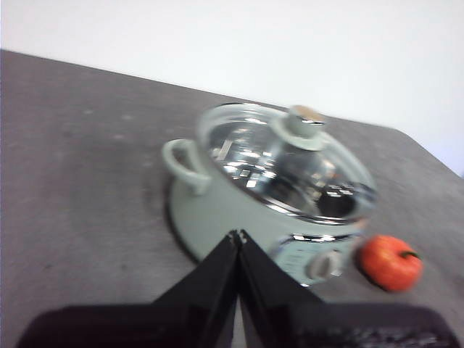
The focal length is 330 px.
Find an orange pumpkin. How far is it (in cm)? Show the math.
Location: (388, 260)
Edge pixels: (372, 280), (408, 245)
Size in the image = √((408 − 372)² + (280 − 245)²) = 50 px
Physical size ≈ 7.3 cm
Depth = focal length × physical size ÷ size in the image = 330 × 7.3 ÷ 50 = 48.2 cm
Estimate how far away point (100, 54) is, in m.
0.725
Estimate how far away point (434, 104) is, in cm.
120.1
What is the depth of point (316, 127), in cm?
37.0
